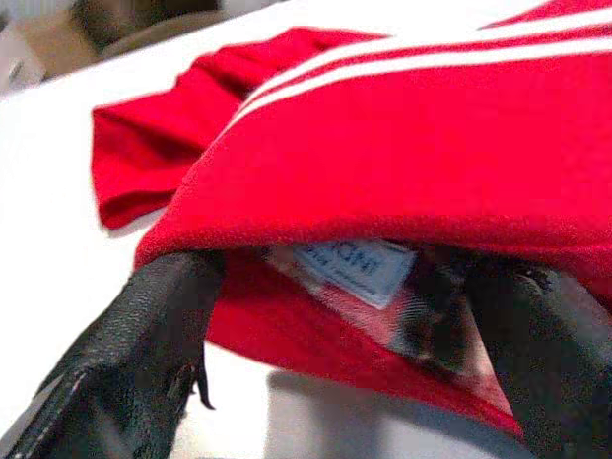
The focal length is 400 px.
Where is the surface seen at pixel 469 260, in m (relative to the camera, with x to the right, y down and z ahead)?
(0.038, 0.007, 0.092)

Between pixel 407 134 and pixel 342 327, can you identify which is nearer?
pixel 407 134

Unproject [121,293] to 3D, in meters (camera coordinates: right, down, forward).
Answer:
(-0.031, 0.011, 0.069)

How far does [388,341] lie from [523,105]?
63 millimetres

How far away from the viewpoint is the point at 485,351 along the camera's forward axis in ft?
0.31

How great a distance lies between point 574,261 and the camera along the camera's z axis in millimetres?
68

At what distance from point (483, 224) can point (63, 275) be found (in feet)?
0.74

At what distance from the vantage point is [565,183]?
2.68 inches

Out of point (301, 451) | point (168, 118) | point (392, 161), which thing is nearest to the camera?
point (392, 161)

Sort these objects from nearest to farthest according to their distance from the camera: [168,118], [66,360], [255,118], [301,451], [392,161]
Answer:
1. [66,360]
2. [392,161]
3. [255,118]
4. [301,451]
5. [168,118]

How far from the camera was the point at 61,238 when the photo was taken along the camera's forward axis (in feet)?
0.80

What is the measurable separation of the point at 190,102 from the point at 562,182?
0.23m

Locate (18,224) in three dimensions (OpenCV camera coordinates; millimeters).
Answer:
(-188, -4, 265)

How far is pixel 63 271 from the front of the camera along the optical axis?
0.23m

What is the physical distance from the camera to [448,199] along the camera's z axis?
0.231ft

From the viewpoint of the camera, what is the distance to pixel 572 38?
0.09 m

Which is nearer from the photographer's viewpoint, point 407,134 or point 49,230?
point 407,134

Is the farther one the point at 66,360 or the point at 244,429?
the point at 244,429

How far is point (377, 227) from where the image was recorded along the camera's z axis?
0.239ft

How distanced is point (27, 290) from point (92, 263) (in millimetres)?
37

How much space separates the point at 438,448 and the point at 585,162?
0.335ft

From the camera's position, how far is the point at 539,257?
0.229ft
